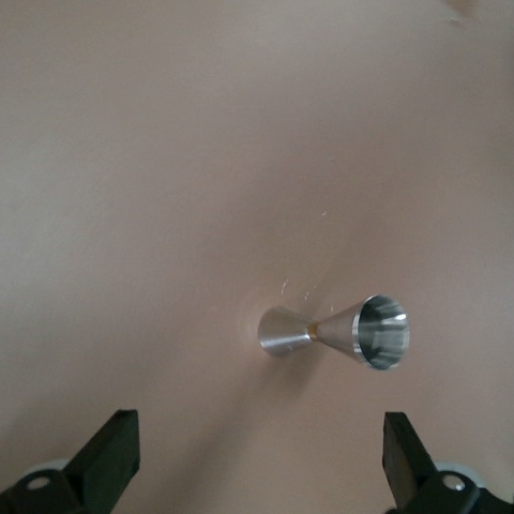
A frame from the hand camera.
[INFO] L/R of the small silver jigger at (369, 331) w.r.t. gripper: Right.
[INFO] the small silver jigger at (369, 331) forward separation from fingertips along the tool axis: 5.0 in.
